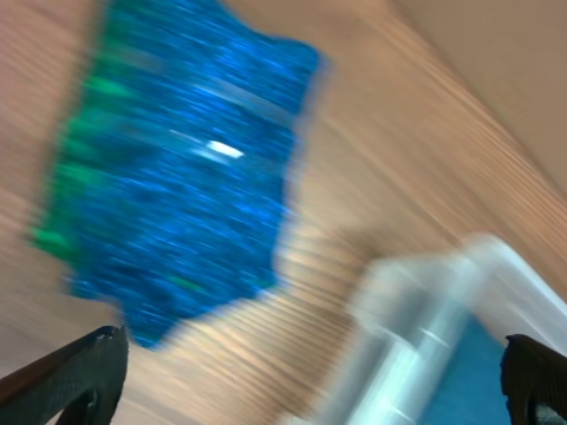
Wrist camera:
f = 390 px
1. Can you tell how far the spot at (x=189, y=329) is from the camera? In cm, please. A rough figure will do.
About 32 cm
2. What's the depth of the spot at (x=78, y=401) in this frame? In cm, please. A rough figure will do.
About 9 cm
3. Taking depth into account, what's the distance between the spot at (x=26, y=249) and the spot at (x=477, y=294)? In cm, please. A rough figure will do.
About 37 cm
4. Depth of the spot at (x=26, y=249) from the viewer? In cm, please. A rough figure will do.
About 29 cm
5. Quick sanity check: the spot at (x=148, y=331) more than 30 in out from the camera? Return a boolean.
False
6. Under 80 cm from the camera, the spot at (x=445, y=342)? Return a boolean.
True
